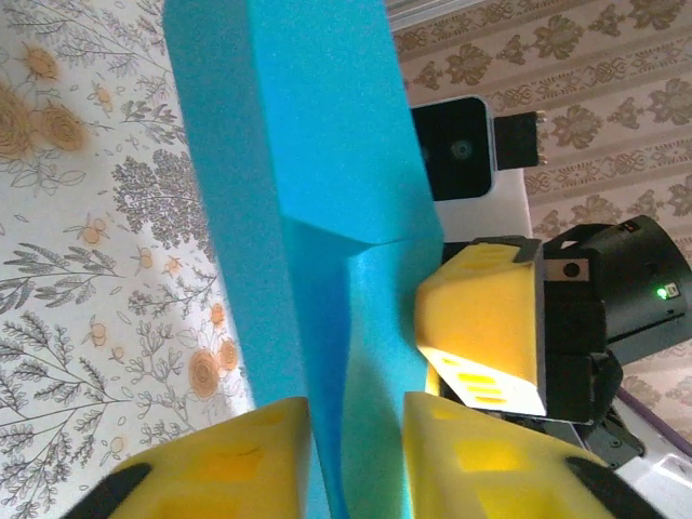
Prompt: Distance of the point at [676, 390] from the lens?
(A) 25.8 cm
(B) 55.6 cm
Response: B

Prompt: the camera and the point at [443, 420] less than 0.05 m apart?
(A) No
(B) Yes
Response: A

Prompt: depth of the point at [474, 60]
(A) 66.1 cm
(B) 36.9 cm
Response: A

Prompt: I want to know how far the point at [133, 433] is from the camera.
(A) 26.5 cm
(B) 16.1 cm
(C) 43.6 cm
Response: A

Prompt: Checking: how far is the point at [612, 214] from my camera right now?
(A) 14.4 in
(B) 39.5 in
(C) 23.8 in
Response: C

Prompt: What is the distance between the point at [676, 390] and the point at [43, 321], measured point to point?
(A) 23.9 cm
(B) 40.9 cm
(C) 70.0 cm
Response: C

